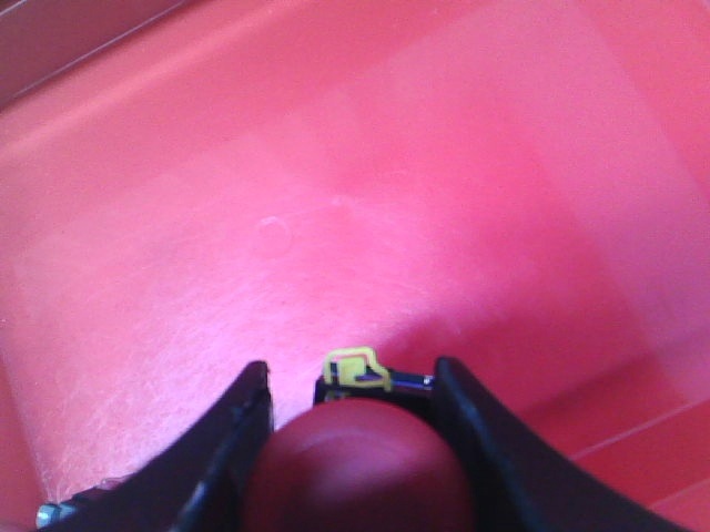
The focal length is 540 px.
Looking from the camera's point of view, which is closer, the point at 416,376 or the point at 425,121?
the point at 416,376

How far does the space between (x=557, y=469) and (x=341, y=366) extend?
0.102 meters

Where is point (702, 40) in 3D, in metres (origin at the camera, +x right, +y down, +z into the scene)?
(0.122, -0.074, 0.190)

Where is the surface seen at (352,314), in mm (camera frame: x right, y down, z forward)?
(0, 22, 196)

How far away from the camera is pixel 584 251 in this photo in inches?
7.27

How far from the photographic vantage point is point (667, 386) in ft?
0.562

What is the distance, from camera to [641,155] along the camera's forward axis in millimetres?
187

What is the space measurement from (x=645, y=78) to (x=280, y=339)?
158mm

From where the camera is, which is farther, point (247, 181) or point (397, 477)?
point (247, 181)

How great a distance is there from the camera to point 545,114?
19.6cm

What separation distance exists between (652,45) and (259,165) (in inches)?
5.83

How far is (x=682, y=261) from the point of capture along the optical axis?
7.03 inches

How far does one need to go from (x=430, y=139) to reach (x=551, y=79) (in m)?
0.047

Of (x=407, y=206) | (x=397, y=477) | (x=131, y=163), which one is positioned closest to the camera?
(x=397, y=477)

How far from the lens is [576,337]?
0.591 ft

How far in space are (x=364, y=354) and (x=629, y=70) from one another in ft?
0.445

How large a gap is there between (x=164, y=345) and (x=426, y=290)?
10.0 cm

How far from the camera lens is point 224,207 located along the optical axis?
213 millimetres

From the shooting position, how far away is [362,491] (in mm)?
83

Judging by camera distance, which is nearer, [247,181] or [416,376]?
[416,376]

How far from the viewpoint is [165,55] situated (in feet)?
0.749

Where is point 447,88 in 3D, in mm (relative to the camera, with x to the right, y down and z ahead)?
(36, -62, 204)

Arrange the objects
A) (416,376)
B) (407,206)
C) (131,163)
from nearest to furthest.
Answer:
1. (416,376)
2. (407,206)
3. (131,163)
